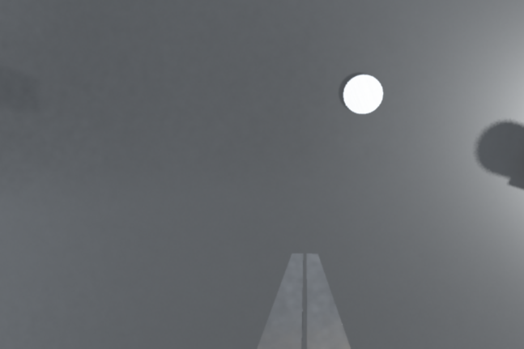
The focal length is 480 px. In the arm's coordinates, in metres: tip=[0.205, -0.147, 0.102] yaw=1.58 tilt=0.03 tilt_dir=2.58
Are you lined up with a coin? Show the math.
Coin: at (363, 94)
Going straight down, the gripper lands at: (301, 166)
Offset right in the image ~ 0.028 m
Offset up in the image ~ 0.036 m
Image right, in the arm's axes = (cos(yaw), sin(yaw)) = (cos(1.58), sin(1.58)) = (-0.009, 1.000)
Image up, in the arm's axes = (-sin(yaw), cos(yaw)) = (-1.000, -0.009)
Move = offset right * image right + offset up * image up = 0.028 * (-0.009, 1.000) + 0.036 * (-1.000, -0.009) = (-0.036, 0.028) m
Goal = tip + move = (0.205, -0.147) + (-0.036, 0.028) = (0.169, -0.119) m
Length of the move = sqrt((-0.036)**2 + 0.028**2) = 0.046 m
Lined up (within 0.02 m)? 0.046 >= 0.02, so no
